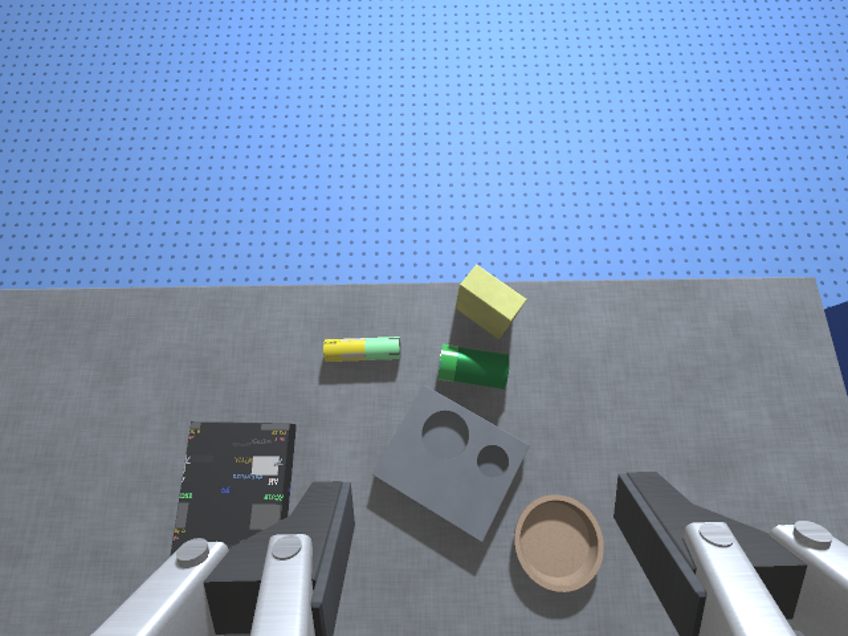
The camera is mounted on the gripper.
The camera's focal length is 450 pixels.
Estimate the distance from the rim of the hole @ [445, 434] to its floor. 1.0 centimetres.
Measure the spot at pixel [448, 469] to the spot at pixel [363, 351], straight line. 12.7 centimetres.
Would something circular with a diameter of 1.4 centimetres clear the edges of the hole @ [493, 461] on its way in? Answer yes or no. Yes.
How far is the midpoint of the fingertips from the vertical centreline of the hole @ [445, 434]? 2.1 centimetres.
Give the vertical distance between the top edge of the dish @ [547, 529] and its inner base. 1.2 centimetres.
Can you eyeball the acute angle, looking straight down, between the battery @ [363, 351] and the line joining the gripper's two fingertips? 0°.
